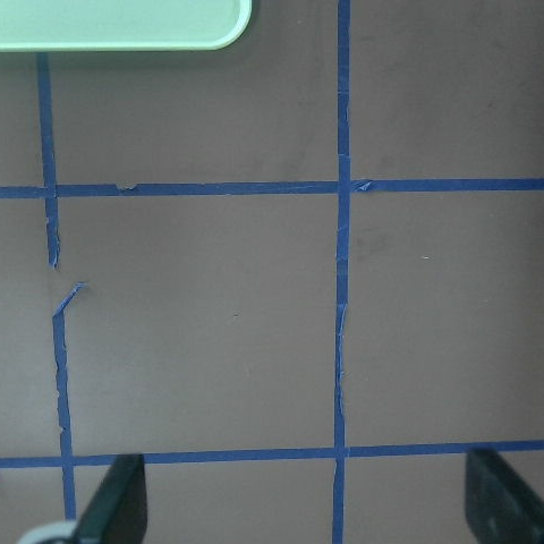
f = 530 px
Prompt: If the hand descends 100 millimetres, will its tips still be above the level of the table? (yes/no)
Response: Yes

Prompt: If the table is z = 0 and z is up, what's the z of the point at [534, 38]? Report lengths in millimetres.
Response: 0

